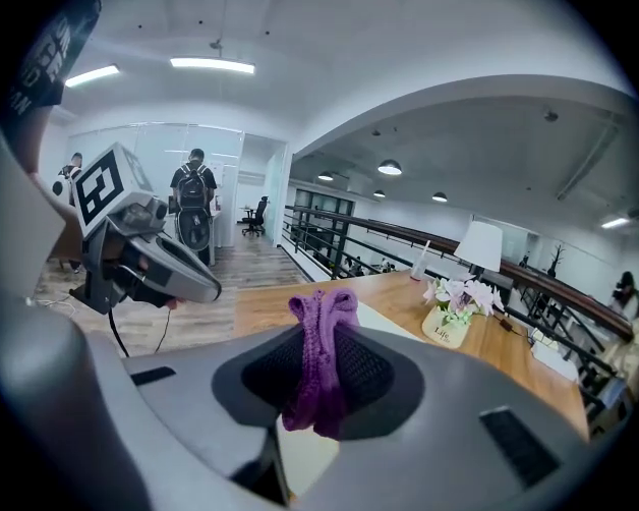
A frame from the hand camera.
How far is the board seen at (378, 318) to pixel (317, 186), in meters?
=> approx. 5.942 m
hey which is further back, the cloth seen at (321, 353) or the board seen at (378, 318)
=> the board
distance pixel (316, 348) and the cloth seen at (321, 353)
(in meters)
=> approx. 0.005 m
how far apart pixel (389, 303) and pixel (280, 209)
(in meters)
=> approx. 3.396 m
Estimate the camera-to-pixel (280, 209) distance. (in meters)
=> approx. 3.437 m
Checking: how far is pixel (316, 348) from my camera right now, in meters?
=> approx. 0.097 m
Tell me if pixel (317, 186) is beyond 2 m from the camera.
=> yes
